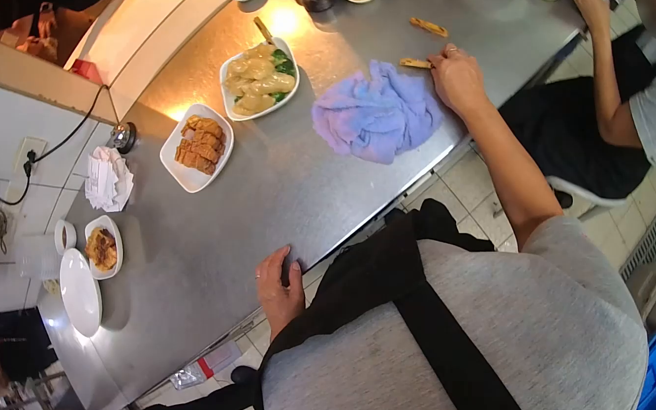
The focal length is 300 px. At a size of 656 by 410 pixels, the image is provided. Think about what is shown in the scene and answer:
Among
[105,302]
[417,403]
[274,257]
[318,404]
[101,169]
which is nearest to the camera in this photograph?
[417,403]

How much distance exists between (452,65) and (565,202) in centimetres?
85.2

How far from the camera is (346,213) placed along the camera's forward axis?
0.489 m

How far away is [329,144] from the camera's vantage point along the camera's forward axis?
49.9 cm

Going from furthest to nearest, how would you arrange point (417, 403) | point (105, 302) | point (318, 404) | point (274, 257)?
point (105, 302) > point (274, 257) > point (318, 404) > point (417, 403)

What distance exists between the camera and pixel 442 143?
1.501ft

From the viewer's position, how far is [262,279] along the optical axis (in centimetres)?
45.9

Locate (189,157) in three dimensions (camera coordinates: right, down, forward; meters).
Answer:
(-0.253, -0.086, 0.508)

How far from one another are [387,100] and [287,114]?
0.595 feet

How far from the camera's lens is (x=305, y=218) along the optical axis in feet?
1.664

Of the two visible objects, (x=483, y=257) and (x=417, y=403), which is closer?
(x=417, y=403)

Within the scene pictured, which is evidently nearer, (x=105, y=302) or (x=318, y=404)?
(x=318, y=404)

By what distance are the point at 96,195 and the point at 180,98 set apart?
0.308 meters

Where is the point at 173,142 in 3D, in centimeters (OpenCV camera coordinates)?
(-30.7, -12.4, 53.3)

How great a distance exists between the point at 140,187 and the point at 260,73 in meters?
0.447

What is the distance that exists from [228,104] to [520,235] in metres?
0.526

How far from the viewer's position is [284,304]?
43.2cm

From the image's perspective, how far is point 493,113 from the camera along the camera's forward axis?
0.366 meters

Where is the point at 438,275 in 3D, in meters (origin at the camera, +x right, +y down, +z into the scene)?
(0.088, 0.057, 0.226)

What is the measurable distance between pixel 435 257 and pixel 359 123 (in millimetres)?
281

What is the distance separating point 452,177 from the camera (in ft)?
3.947

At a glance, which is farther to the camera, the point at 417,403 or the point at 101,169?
the point at 101,169

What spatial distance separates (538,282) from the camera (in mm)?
175
